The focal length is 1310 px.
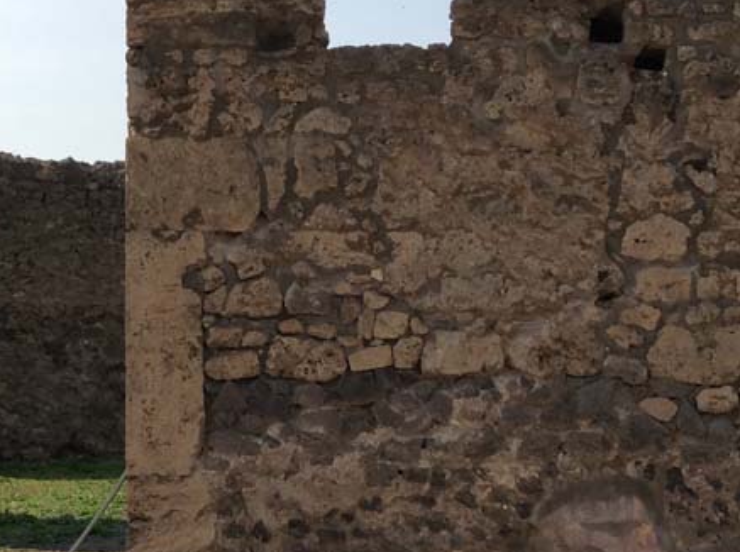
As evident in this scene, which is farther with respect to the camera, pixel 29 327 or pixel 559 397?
pixel 29 327

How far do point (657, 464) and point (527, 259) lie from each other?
90cm

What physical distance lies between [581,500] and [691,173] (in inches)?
50.8

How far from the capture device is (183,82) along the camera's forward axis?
4.93 m

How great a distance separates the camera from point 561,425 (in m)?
4.93

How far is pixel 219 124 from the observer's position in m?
4.92

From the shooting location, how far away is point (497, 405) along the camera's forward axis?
4920 mm

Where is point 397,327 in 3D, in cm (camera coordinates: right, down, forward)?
(10, 19, 491)

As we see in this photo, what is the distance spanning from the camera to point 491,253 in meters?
4.96

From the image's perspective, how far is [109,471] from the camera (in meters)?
13.9

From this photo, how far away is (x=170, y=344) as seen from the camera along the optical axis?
484 cm

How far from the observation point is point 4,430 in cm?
1470

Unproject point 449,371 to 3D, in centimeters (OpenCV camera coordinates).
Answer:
(30, 36, 492)

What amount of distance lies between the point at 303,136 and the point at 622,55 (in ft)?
4.06

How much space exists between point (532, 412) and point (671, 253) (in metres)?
0.79

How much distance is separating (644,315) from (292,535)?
155cm

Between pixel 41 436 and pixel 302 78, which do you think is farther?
pixel 41 436

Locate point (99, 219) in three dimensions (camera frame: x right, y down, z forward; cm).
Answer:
(-317, -66, 1520)

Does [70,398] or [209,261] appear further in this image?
[70,398]

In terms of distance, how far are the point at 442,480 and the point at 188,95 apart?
5.66 feet

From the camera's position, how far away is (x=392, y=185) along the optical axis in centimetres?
494
